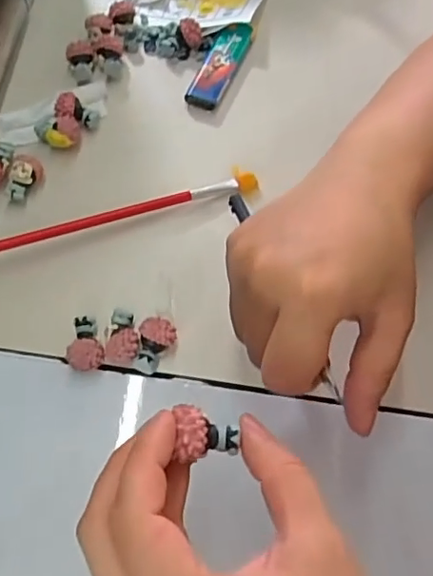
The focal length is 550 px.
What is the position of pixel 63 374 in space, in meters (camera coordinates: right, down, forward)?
(-0.084, 0.047, 0.293)

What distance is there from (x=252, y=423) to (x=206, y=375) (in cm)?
9.6

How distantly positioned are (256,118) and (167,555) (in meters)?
0.29

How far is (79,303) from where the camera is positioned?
30.6cm

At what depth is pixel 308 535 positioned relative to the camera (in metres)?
0.17

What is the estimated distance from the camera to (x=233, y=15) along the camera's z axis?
38.4cm

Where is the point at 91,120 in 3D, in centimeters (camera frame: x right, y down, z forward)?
(-8.3, -11.1, 35.0)

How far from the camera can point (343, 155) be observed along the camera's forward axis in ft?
0.86

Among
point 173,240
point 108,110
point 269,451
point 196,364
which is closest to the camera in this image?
point 269,451

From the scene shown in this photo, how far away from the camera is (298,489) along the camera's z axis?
184 mm

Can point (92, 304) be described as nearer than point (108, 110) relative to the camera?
Yes

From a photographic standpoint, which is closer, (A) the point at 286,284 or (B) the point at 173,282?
(A) the point at 286,284

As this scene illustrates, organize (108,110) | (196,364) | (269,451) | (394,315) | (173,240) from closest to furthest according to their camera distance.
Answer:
(269,451) → (394,315) → (196,364) → (173,240) → (108,110)

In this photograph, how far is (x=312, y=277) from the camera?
210 mm

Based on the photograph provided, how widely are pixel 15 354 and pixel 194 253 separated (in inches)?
4.65

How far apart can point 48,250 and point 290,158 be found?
168mm

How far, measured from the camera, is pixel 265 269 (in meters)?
0.22

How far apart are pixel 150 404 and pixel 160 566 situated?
138mm

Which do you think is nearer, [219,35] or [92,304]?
[92,304]

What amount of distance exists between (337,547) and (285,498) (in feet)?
0.07

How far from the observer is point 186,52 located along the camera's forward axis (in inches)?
15.09

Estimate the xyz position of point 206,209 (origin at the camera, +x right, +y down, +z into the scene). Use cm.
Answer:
(-0.7, -4.9, 33.5)

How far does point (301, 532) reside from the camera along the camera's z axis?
0.17 metres
